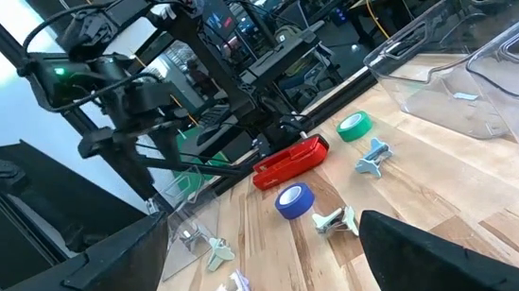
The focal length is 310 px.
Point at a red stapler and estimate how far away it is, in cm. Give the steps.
Location: (302, 156)
Edges: (252, 180), (327, 144)
Apparent span = sqrt((327 - 252)^2 + (180 - 144)^2) = 83 px
True span: about 17.0 cm
Depth = focal length * true span / apparent span = 310 * 17.0 / 83 = 63.5 cm
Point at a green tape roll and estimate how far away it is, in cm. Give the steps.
Location: (354, 126)
Edges: (341, 136), (369, 117)
Apparent span = sqrt((369 - 341)^2 + (136 - 117)^2) = 34 px
True span: about 5.9 cm
Depth = focal length * true span / apparent span = 310 * 5.9 / 34 = 53.8 cm
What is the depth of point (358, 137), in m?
0.554
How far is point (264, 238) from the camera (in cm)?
49.9
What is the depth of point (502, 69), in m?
0.276
